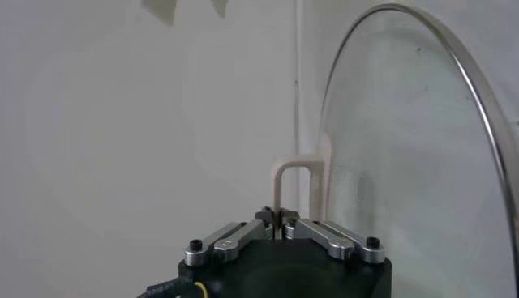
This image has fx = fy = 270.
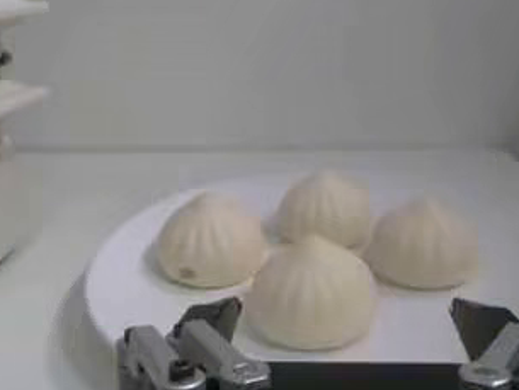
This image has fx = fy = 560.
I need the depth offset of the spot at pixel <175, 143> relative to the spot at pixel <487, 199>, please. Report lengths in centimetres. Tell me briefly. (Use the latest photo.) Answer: I'd say 14.1 cm.
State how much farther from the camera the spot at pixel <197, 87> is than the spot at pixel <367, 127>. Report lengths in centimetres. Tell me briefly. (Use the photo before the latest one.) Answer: Around 33.5 cm, I think.
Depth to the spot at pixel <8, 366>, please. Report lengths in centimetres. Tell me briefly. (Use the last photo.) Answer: It's 34.7 cm away.
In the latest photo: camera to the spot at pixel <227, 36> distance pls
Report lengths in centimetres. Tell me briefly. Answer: The depth is 63.2 cm.
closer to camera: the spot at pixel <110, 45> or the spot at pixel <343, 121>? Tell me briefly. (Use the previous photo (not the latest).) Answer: The spot at pixel <343, 121> is closest.
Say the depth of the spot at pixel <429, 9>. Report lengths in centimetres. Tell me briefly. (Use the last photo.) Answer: About 60.3 cm from the camera.
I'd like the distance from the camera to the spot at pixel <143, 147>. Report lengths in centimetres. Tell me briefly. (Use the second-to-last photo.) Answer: It's roughly 57.5 cm from the lens.
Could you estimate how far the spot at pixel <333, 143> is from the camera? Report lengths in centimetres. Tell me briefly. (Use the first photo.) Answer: 31.3 cm.
